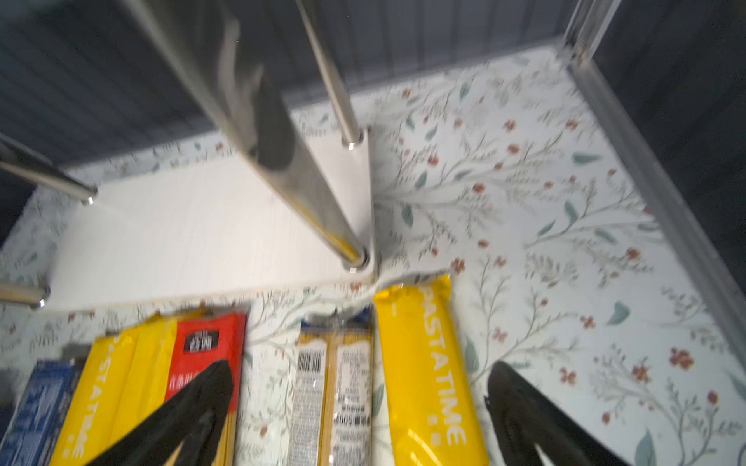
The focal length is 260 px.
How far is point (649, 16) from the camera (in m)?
0.32
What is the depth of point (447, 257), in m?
0.32
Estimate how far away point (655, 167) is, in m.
0.32
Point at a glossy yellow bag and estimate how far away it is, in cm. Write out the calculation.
Position in the image: (424, 363)
Endpoints: (385, 387), (465, 370)
Size in the image = sqrt((465 - 385)^2 + (387 - 370)^2) = 82 px
Physical size: about 8.1 cm
Distance from the camera = focal length * physical size / size in the image = 260 * 8.1 / 82 = 25.7 cm
